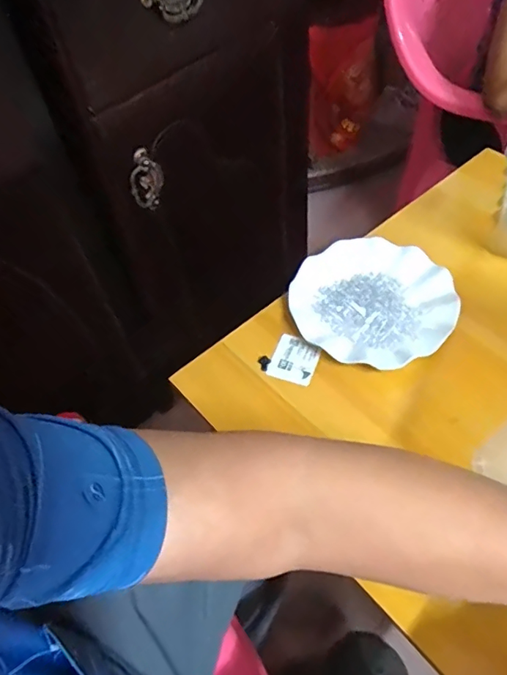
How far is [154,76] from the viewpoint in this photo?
0.61 metres

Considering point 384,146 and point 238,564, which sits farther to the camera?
point 384,146

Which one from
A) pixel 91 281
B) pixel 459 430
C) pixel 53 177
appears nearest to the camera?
pixel 459 430

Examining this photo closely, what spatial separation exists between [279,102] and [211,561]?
2.364 feet

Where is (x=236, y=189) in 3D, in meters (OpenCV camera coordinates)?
(-0.030, -0.253, 0.868)

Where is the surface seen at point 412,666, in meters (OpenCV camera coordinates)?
(0.248, 0.513, 0.788)

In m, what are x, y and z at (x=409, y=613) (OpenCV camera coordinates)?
(0.126, 0.222, 0.408)

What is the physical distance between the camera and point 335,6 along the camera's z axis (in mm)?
1149

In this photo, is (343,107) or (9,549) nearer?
(9,549)

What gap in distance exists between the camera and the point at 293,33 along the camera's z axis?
710 millimetres

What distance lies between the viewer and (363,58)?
134.4 centimetres

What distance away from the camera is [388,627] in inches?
32.66

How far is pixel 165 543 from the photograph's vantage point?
0.22m

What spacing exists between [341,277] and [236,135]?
322 millimetres

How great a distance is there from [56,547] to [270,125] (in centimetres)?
74.8

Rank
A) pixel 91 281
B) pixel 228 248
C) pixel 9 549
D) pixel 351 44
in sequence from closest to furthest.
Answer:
pixel 9 549 < pixel 91 281 < pixel 228 248 < pixel 351 44

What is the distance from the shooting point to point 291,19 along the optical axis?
69.3 cm

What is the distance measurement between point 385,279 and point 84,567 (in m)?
0.49

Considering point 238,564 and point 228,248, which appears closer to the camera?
point 238,564

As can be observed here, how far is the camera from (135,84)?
23.53 inches

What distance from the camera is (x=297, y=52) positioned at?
2.414 feet

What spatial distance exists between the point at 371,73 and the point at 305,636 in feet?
4.50

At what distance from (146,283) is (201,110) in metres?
0.31
